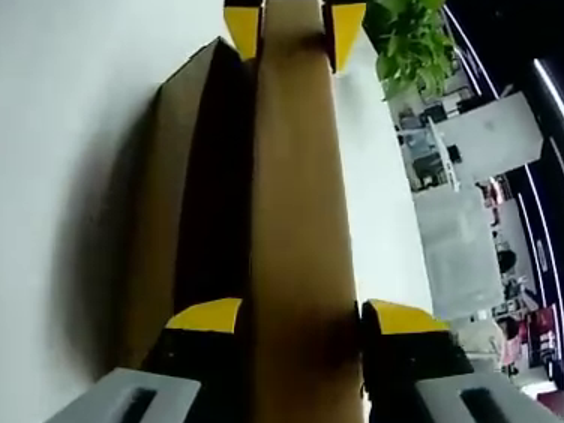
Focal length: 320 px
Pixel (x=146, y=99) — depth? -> roughly 268 millimeters
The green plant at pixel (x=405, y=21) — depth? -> roughly 539 millimeters
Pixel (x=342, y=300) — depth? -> roughly 115 millimeters
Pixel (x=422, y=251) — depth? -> roughly 952 millimeters
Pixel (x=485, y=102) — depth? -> roughly 4621 millimeters
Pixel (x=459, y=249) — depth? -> roughly 1002 millimeters
